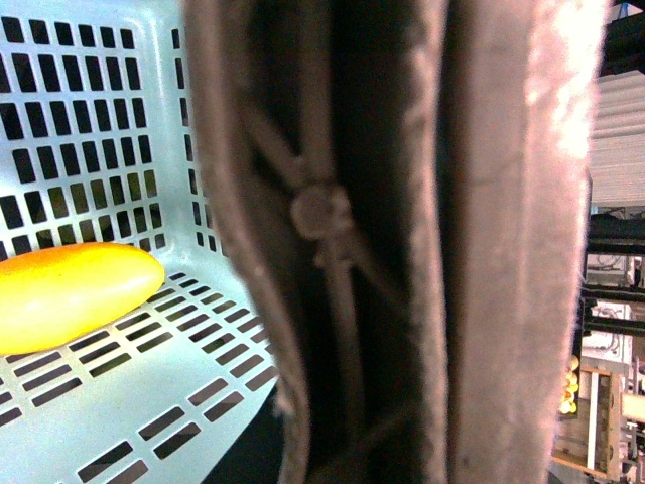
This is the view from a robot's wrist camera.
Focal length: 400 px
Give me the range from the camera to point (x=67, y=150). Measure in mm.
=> Around 262mm.
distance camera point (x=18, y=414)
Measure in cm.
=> 21.2cm.
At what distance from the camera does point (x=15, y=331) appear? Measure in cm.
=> I'd estimate 22.9cm.
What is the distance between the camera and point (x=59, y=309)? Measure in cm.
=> Maybe 24.1cm.
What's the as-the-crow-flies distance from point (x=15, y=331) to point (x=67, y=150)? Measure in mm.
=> About 117mm apart.
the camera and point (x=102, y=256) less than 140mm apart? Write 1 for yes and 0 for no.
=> 0
